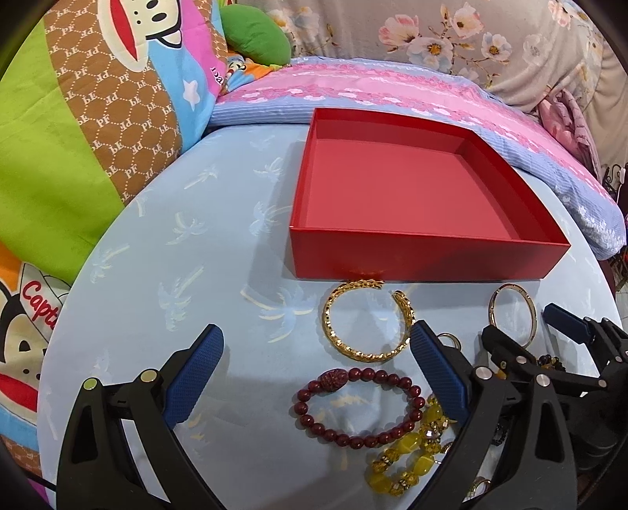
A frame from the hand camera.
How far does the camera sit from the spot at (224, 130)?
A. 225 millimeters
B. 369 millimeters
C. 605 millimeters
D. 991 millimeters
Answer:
B
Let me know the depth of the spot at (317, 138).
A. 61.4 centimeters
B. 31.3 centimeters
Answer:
B
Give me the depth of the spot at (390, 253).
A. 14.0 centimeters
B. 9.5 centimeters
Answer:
A
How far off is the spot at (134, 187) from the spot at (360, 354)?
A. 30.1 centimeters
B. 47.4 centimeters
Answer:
A
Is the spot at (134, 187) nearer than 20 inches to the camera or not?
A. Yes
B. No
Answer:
A
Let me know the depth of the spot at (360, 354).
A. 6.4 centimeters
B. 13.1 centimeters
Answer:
B
